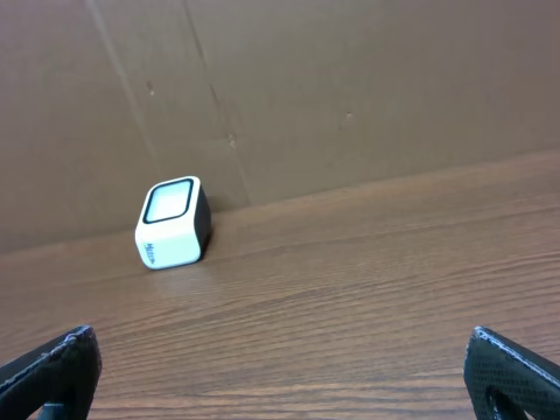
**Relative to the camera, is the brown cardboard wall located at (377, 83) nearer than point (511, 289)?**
no

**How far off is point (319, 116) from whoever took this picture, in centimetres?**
58.9 cm

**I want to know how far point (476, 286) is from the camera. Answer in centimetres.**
35.4 cm

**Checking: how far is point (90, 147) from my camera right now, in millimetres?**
667 mm

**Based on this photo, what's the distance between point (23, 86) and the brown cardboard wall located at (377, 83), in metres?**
0.582 m

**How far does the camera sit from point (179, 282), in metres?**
0.499 m

